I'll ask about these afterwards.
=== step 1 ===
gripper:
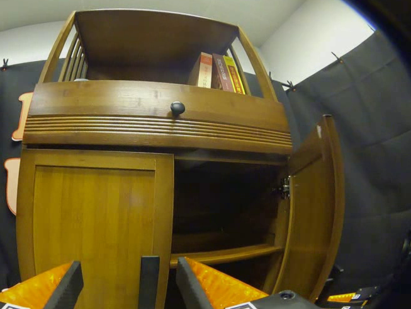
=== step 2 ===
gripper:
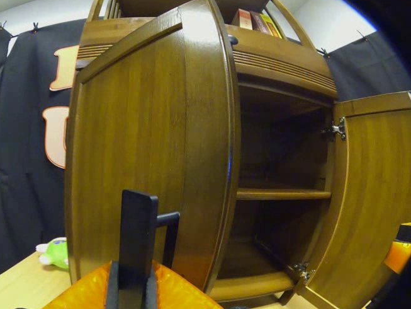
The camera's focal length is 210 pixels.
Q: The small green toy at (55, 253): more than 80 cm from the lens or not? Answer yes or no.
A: No.
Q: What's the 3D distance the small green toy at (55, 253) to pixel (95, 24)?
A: About 73.0 cm.
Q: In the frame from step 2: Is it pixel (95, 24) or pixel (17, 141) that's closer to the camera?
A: Pixel (95, 24).
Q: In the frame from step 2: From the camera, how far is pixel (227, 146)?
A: About 13.1 cm.
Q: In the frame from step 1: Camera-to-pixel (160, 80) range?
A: About 84.7 cm.
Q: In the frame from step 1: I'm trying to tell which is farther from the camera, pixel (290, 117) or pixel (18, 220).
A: Pixel (290, 117).
